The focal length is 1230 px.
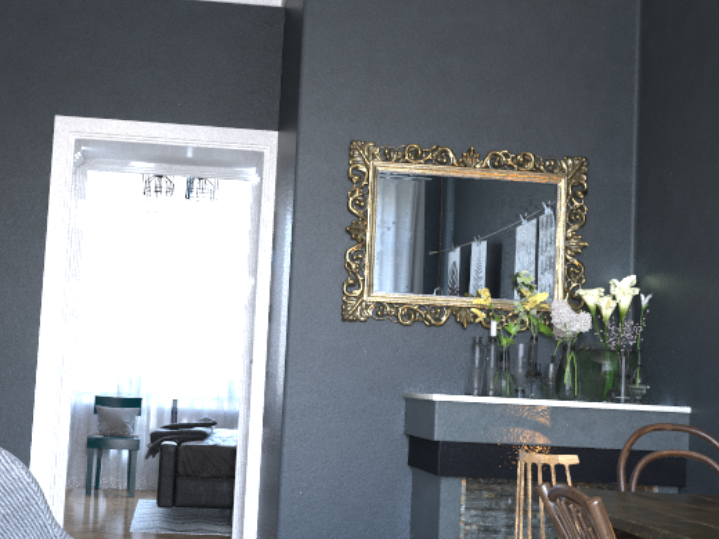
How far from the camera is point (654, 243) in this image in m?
5.17

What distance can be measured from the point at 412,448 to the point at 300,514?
540 millimetres

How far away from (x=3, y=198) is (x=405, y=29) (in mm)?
2252

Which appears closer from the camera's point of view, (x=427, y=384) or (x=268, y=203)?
(x=427, y=384)

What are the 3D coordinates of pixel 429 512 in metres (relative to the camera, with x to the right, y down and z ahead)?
(0.27, 0.94, 4.78)

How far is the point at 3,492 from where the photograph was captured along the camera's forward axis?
3.02 meters

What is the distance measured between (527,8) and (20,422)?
10.3 feet

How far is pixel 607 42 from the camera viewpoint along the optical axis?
546 centimetres

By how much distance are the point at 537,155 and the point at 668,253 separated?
2.39 ft

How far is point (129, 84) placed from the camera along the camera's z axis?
20.5 ft

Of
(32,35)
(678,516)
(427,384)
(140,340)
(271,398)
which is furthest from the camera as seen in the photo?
(140,340)

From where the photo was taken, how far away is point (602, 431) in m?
4.68

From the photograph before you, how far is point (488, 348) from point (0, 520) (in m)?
2.52

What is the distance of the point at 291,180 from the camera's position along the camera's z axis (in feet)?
17.6

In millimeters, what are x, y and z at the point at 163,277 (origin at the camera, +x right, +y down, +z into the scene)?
(-1716, 67, 10683)

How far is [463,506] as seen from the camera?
15.2ft

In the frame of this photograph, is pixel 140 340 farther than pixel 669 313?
Yes

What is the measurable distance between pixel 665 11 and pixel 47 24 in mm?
3065

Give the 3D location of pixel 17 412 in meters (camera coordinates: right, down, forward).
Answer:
(-1.70, 0.71, 6.04)

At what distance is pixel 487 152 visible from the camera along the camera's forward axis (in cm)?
533

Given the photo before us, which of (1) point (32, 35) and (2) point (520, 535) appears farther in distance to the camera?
(1) point (32, 35)

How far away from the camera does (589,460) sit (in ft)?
15.3

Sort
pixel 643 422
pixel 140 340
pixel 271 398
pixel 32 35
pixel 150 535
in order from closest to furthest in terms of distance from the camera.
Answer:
pixel 643 422 < pixel 271 398 < pixel 32 35 < pixel 150 535 < pixel 140 340
